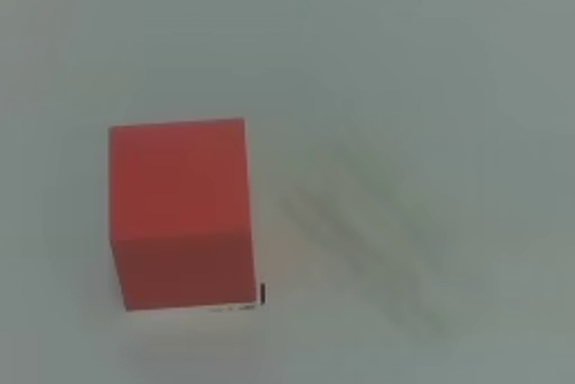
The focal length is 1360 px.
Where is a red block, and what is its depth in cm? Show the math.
Position in the image: (180, 212)
Edges: (174, 125), (186, 306)
Apparent size = √((186 - 174)² + (306 - 125)²) = 181 px
Actual size ≈ 5.3 cm
Distance from the camera = focal length × actual size / apparent size = 1360 × 5.3 / 181 = 39.8 cm
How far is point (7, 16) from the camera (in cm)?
47.6
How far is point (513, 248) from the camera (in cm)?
41.3
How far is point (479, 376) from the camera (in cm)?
38.8
